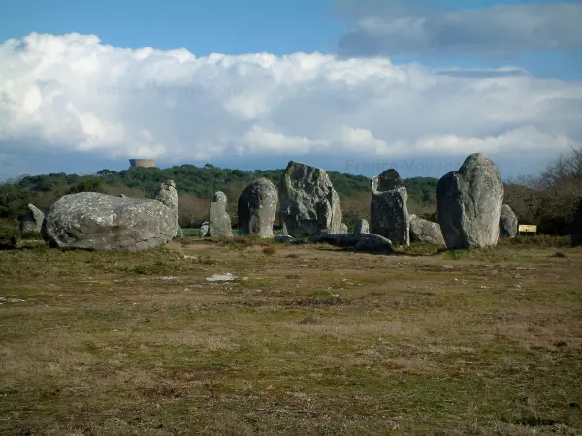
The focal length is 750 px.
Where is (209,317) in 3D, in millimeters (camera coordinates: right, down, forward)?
(-1496, 1815, 13773)

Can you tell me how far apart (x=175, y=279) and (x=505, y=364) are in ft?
36.4

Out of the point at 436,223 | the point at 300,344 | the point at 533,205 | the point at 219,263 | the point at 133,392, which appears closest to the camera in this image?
the point at 133,392

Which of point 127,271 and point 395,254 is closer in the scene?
point 127,271

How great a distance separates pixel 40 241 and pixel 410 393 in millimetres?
22551

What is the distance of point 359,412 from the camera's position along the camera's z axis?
25.6ft

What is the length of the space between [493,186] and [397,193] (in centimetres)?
512

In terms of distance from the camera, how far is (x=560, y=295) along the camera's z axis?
680 inches

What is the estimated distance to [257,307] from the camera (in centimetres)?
1499

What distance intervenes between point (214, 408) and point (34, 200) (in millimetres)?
57630

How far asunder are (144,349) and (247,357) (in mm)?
1549

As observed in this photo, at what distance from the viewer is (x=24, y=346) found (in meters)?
10.8

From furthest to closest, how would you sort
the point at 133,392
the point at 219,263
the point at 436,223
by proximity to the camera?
the point at 436,223, the point at 219,263, the point at 133,392

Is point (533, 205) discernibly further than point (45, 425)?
Yes

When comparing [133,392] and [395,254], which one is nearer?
[133,392]

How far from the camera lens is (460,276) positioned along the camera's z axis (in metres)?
21.6

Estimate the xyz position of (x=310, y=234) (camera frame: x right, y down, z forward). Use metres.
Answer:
(1.11, 0.95, 42.19)

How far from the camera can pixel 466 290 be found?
721 inches

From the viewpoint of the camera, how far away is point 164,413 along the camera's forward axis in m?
7.67

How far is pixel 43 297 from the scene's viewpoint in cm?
1602

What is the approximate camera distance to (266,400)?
8.21m

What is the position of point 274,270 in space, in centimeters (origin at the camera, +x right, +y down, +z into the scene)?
(-48, 158, 2256)

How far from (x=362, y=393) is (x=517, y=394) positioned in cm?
176
